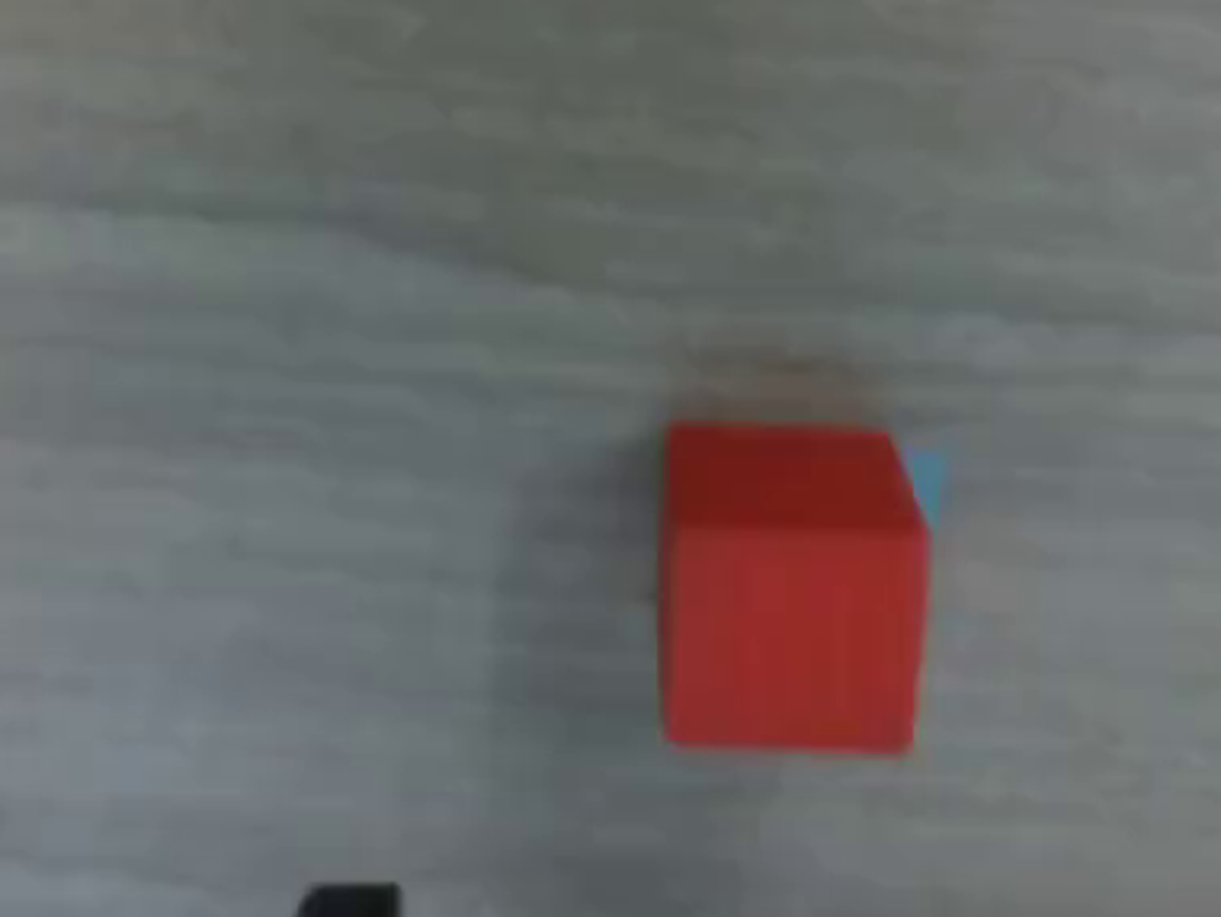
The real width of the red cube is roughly 2.6 cm.
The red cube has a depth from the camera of 19.5 cm.
